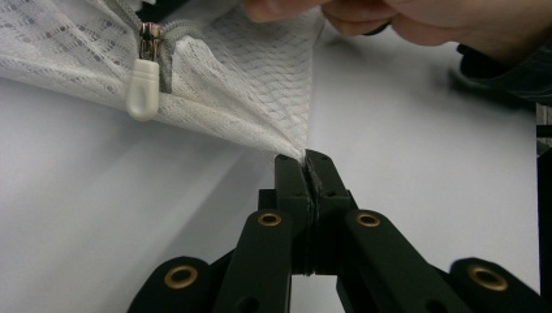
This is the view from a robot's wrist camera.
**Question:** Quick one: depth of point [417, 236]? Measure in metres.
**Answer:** Approx. 0.15 m

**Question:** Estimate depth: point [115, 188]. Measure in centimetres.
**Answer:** Approx. 12 cm

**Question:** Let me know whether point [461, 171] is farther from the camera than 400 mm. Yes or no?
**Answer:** No

